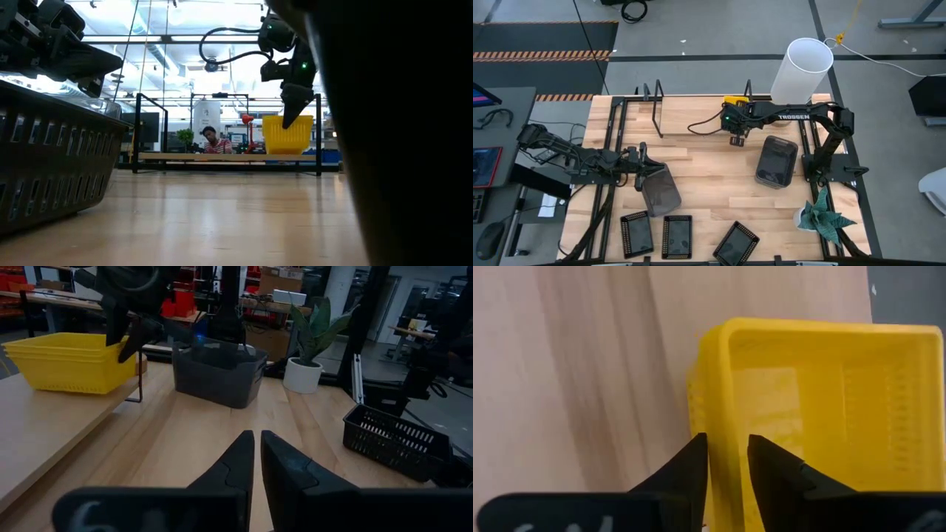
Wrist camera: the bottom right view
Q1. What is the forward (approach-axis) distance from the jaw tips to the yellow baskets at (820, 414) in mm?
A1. approximately 98 mm

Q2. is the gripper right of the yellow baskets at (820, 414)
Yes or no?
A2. no

